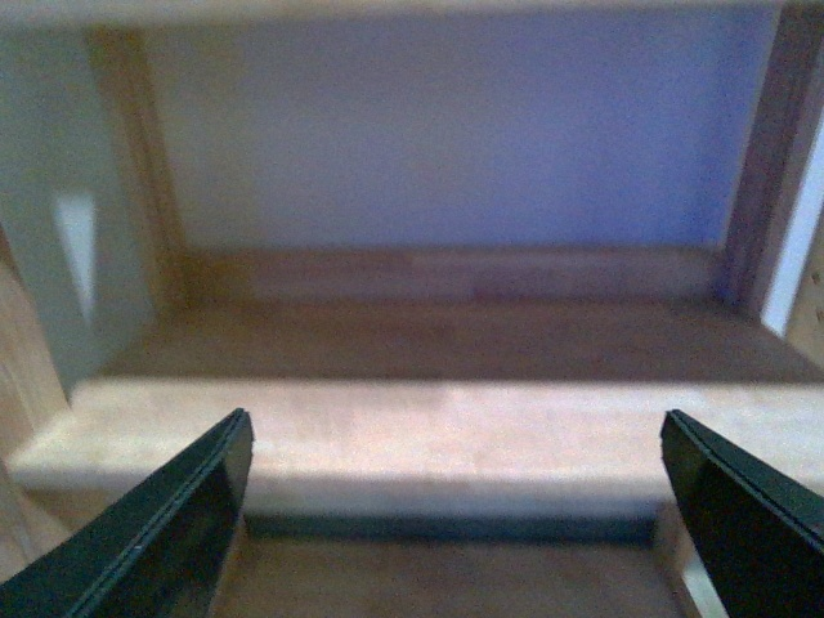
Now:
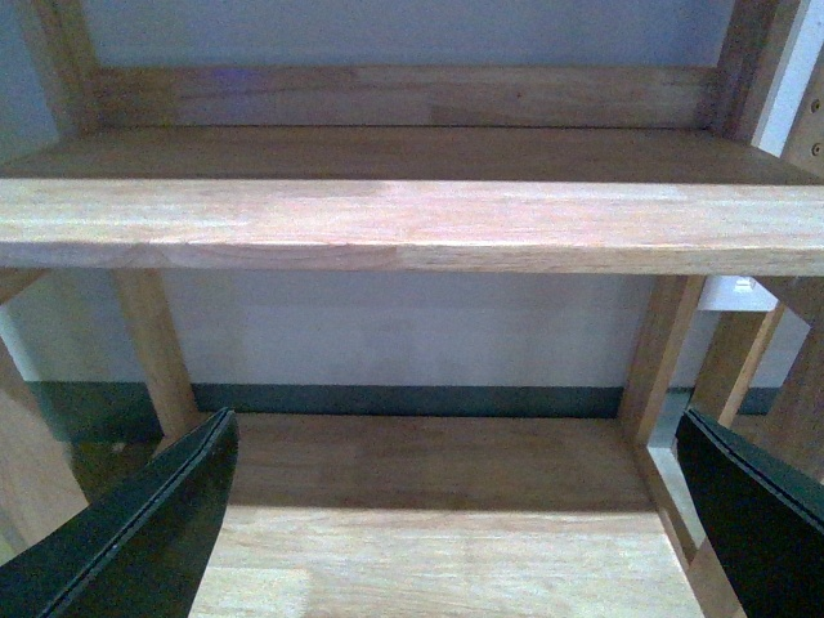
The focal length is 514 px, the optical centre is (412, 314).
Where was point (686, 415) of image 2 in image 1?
on the gripper
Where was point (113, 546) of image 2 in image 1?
on the gripper
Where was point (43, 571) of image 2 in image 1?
on the gripper
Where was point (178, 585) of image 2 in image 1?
on the gripper
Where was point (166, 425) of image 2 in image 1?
hidden
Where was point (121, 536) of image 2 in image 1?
on the gripper
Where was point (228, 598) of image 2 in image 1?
out of view
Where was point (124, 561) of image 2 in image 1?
on the gripper
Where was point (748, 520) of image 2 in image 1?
on the gripper
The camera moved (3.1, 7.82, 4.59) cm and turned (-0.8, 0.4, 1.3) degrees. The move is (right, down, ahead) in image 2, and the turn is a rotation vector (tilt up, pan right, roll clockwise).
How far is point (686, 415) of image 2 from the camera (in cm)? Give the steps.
Match in image 1: it moves with the camera, so can't triangulate
Estimated depth ≈ 9.6 cm
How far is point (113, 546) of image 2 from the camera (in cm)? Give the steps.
Match in image 1: it moves with the camera, so can't triangulate
Estimated depth ≈ 6.5 cm
